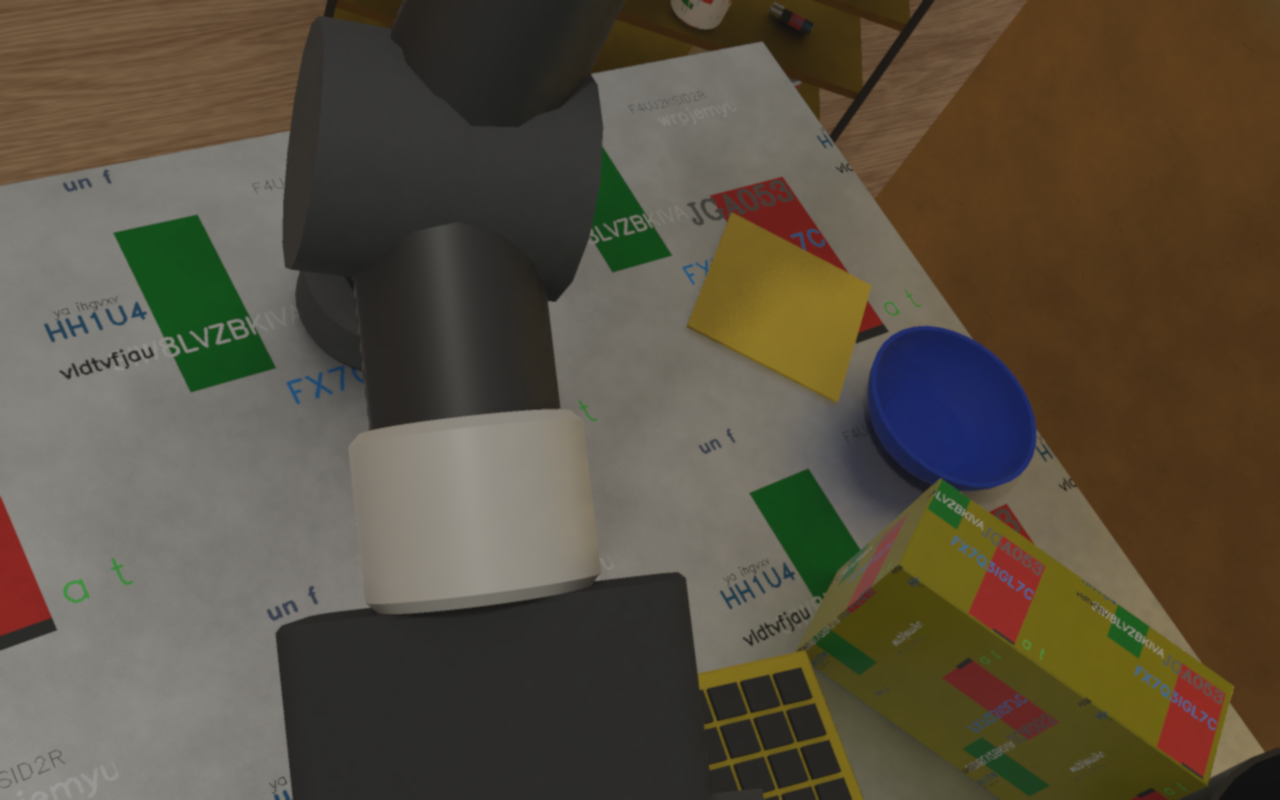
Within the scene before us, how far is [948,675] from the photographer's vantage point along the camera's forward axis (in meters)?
0.681

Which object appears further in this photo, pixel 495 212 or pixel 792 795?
pixel 792 795

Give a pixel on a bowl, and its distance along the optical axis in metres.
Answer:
(950, 409), 0.855 metres

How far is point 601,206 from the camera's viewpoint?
84.5cm

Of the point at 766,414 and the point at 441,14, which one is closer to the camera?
the point at 441,14

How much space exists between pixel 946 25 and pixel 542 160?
2483 mm

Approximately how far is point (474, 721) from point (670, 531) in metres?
0.394

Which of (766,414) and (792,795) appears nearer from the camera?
(792,795)

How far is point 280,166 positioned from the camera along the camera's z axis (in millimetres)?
775

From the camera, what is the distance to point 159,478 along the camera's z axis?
65.6cm

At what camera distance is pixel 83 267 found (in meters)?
0.700

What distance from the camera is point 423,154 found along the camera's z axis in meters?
0.346

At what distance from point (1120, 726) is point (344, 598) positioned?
361 millimetres

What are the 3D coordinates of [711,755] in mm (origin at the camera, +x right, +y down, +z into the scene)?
(34, 167, 664)

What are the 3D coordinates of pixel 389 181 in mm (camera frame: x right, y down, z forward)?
(-61, -53, 346)

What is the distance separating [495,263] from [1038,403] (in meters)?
1.012

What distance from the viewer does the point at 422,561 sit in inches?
13.59

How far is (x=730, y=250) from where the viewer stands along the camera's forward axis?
0.861m
